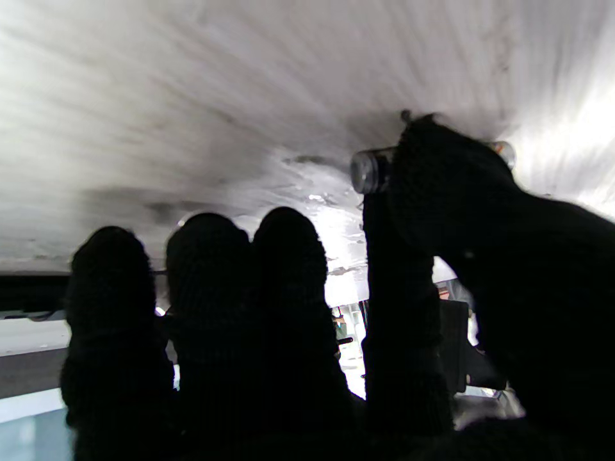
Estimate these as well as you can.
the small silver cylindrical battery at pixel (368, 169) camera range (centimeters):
8.4
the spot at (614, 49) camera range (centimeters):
6.4
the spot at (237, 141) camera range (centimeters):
7.0
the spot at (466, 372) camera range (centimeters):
15.0
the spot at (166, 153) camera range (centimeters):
7.0
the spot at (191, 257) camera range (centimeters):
7.9
